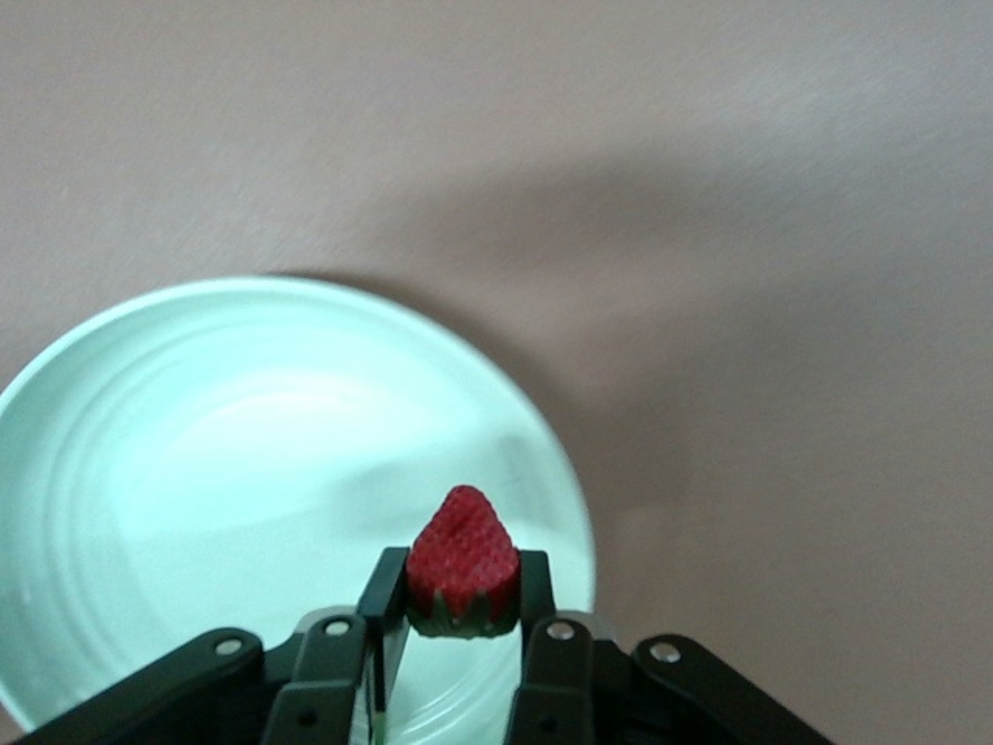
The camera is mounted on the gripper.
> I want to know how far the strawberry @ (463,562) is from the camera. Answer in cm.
It's 13.8 cm away.
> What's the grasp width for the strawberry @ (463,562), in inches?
1.0 in or so.
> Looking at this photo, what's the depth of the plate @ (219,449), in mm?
It's about 200 mm away.
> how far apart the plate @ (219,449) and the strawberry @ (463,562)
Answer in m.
My estimate is 0.107 m.
